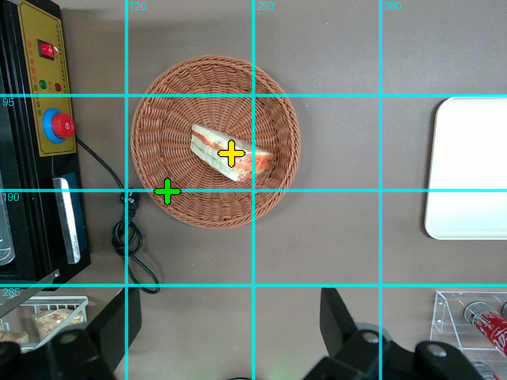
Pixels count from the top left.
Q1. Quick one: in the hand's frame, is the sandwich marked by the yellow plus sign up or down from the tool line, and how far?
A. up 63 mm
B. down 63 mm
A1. A

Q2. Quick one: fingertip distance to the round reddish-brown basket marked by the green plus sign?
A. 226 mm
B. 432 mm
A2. B

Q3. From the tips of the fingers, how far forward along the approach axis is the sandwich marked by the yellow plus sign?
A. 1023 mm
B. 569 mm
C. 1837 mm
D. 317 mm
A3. D

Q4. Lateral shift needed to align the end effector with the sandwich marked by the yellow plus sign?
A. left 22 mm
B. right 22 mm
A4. A

